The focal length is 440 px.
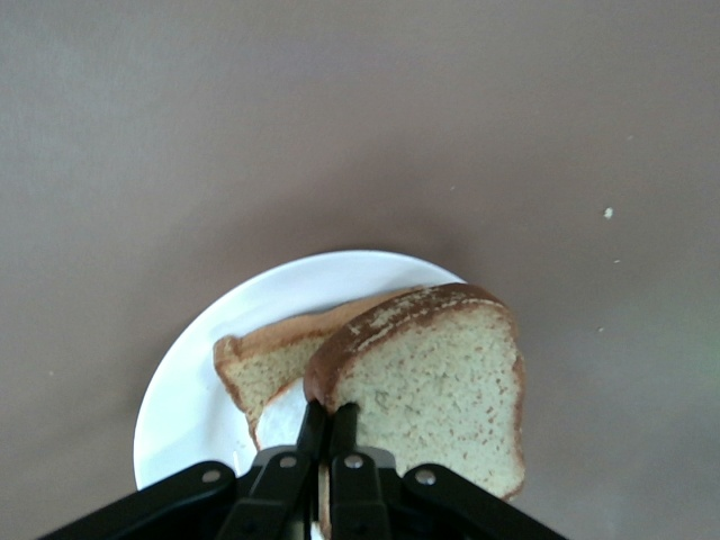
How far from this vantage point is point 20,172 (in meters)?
0.208

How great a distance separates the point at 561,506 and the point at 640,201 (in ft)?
0.811

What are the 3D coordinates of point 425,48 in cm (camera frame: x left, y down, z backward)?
(-3.5, -12.4, -24.0)

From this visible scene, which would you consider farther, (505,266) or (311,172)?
(505,266)

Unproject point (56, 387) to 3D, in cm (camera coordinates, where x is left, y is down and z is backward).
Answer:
(16.7, 6.3, -23.5)

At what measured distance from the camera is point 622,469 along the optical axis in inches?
14.08

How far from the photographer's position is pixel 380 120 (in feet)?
0.799

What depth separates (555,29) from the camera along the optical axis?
0.255 m

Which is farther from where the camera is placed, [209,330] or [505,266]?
[505,266]

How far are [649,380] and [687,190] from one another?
0.148 m

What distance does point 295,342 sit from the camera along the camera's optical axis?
22.1 cm

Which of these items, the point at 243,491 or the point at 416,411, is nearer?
the point at 243,491

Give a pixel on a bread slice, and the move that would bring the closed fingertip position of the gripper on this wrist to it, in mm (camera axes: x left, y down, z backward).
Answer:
(264, 360), offset (38, -15, -56)

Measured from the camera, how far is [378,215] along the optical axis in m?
0.256

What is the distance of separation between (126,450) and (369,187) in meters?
0.209

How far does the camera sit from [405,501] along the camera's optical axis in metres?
0.107

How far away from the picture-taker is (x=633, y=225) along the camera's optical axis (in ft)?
0.988

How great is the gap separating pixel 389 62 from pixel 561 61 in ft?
0.357
